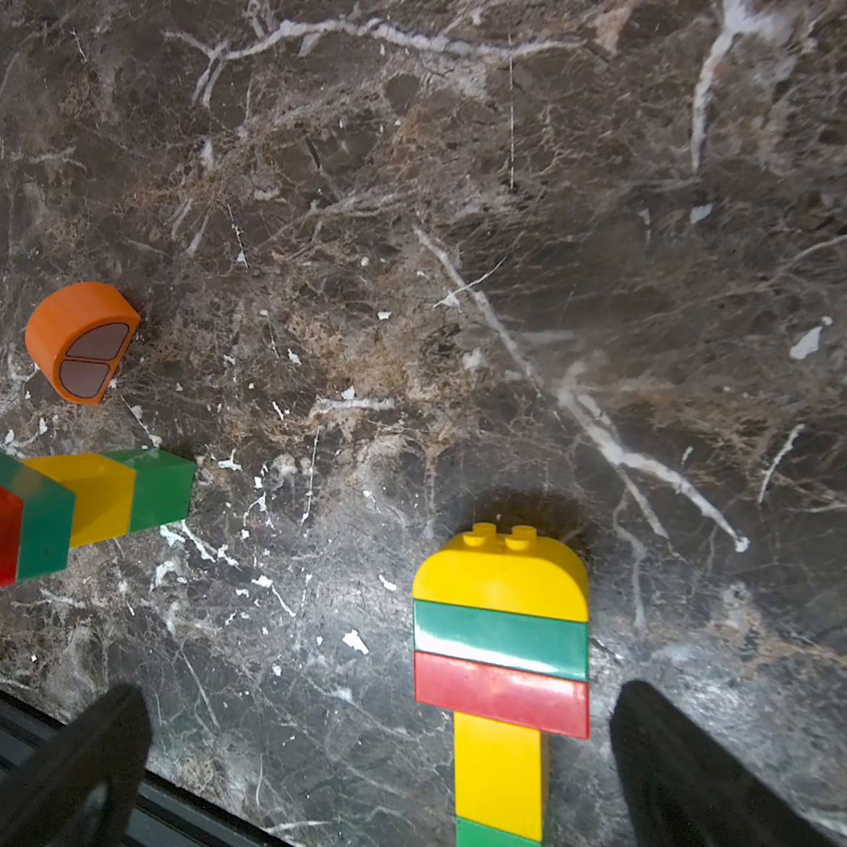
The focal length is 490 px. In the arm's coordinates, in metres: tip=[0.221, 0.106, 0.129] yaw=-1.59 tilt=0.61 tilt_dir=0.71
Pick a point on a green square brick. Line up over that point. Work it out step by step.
Green square brick: pixel (46, 514)
Going straight down, the gripper lands at: (487, 575)
Gap right in the picture ≈ -0.159 m
Gap up in the picture ≈ 0.017 m
Picture right, in the arm's axes = (cos(yaw), sin(yaw)) = (cos(-1.59), sin(-1.59)) = (-0.019, -1.000)
Picture up, in the arm's axes = (-sin(yaw), cos(yaw)) = (1.000, -0.019)
Move = gap right × picture right + gap up × picture up = -0.159 × (-0.019, -1.000) + 0.017 × (1.000, -0.019) = (0.020, 0.159) m
New position = tip + move = (0.221, 0.106) + (0.020, 0.159) = (0.241, 0.265) m
Length of the move = √(0.020² + 0.159²) = 0.160 m
Lined up already (within 0.02 m)? 0.160 ≥ 0.02, so no
